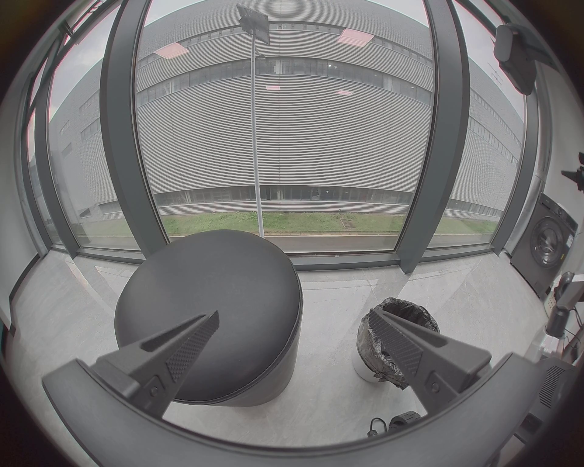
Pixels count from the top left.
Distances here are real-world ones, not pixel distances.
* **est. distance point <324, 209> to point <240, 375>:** 69.3 cm
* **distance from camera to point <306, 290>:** 73.3 cm
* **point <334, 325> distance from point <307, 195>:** 56.3 cm
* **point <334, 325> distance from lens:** 56.8 cm
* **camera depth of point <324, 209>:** 73.0 cm
